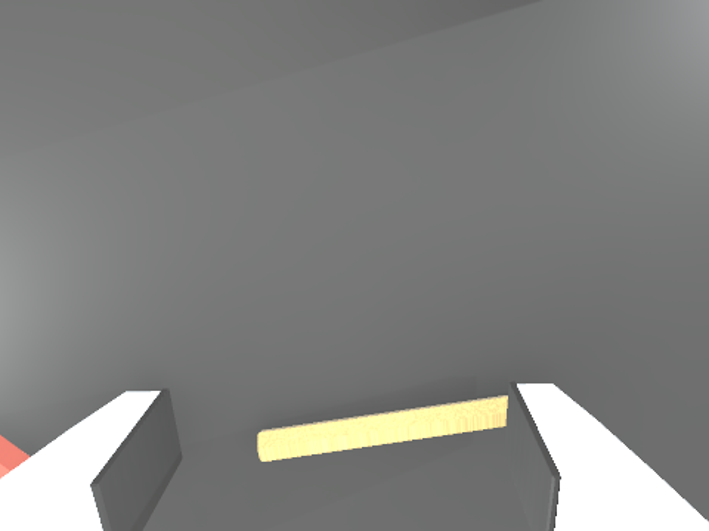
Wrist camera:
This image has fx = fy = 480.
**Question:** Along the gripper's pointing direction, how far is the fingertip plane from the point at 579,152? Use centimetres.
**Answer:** about 0.9 cm

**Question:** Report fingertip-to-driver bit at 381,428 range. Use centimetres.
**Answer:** about 0.9 cm

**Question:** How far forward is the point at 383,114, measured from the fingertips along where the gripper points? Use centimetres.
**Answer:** about 0.5 cm

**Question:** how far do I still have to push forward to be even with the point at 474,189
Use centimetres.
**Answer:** about 0.7 cm

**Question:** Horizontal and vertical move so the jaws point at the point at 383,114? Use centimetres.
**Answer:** right: 0.9 cm and up: 6.2 cm

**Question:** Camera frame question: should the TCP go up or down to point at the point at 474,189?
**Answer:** up

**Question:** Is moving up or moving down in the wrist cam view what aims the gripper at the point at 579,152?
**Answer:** up

